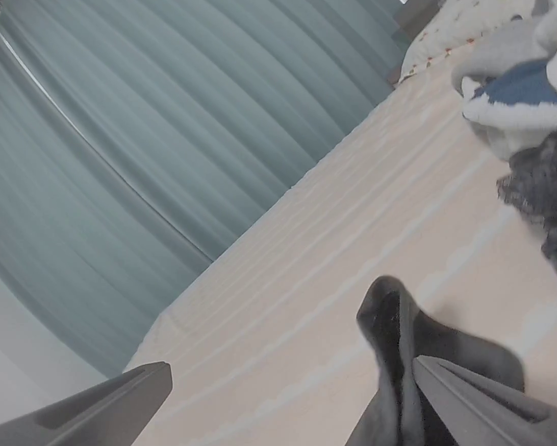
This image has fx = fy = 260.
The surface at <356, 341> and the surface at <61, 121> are 183.0cm apart.
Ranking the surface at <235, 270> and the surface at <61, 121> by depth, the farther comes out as the surface at <61, 121>.
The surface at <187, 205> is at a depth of 138.6cm.
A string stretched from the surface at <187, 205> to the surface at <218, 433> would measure 128.8cm.
